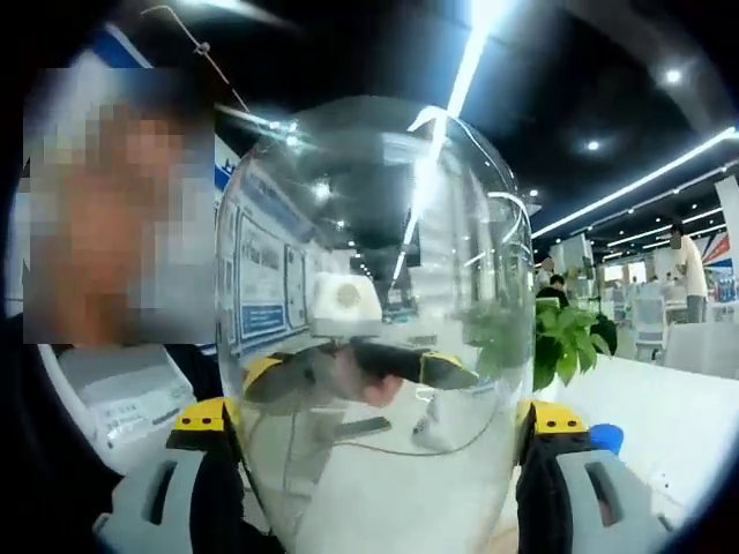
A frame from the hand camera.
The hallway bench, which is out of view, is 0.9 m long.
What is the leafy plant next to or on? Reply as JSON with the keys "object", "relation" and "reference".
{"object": "leafy plant", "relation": "next to", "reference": "clear container"}
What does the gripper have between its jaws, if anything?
A clear, rounded container
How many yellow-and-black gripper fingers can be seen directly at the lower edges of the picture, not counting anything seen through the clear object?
There are two gripper fingers.
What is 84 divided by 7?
12
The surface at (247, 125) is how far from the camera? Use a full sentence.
Seen from the camera, the surface at (247, 125) lies at a depth of 1.75 m.
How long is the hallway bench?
0.9 m
